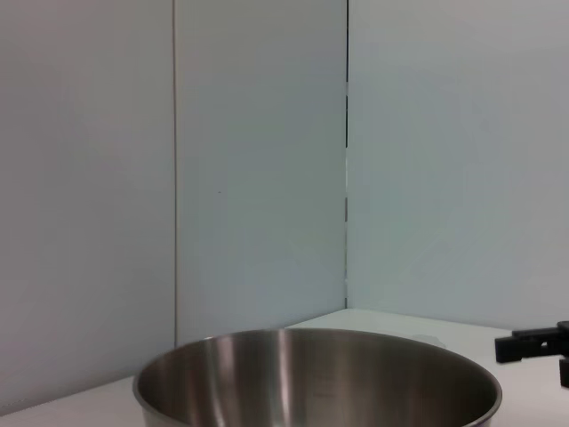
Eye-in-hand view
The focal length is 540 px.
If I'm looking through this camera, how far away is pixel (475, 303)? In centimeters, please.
82.7
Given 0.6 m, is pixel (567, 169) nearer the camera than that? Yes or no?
no
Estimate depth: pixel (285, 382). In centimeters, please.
42.2
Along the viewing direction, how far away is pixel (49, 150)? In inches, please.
20.4
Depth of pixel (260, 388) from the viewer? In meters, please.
0.414
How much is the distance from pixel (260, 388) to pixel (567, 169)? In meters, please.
0.564
